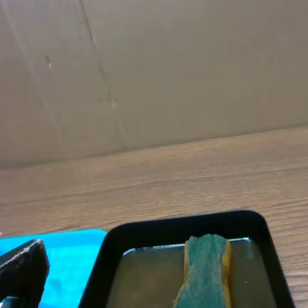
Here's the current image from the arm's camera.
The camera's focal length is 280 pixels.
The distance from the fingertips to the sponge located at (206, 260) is 21 cm.
